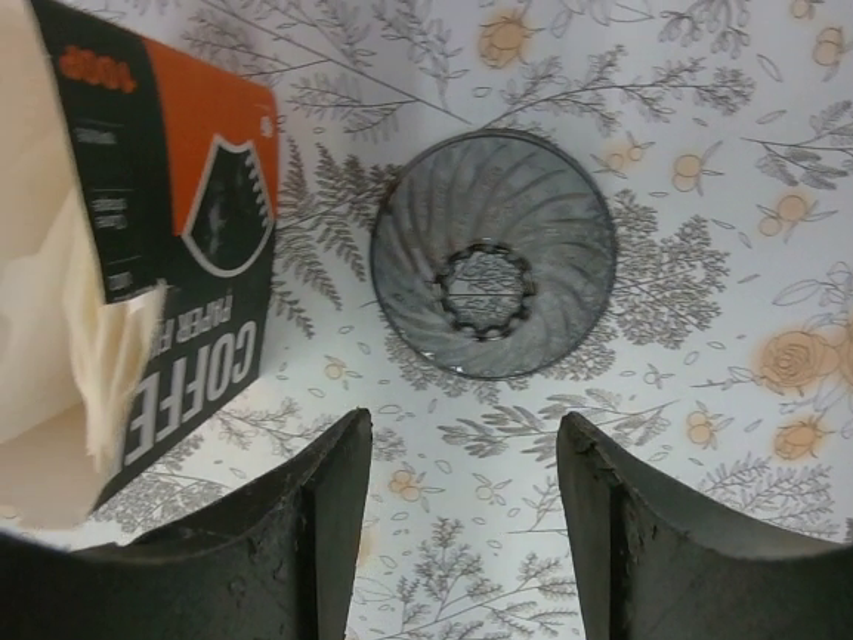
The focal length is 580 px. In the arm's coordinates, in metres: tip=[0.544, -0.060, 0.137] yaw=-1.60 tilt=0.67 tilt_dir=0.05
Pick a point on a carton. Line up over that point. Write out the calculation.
Carton: pixel (136, 284)
Going straight down, the gripper lands at: (479, 339)
Error right in the image ≈ -0.087 m
Error up in the image ≈ 0.036 m
Image right, in the arm's axes = (cos(yaw), sin(yaw)) = (cos(-1.60), sin(-1.60)) = (-0.029, -1.000)
Image up, in the arm's axes = (-sin(yaw), cos(yaw)) = (1.000, -0.029)
Move = error right × image right + error up × image up = -0.087 × (-0.029, -1.000) + 0.036 × (1.000, -0.029) = (0.039, 0.086) m
Goal = tip + move = (0.544, -0.060) + (0.039, 0.086) = (0.583, 0.026) m
Distance to move = √(0.039² + 0.086²) = 0.094 m
Already lined up (within 0.02 m)? 0.094 ≥ 0.02, so no
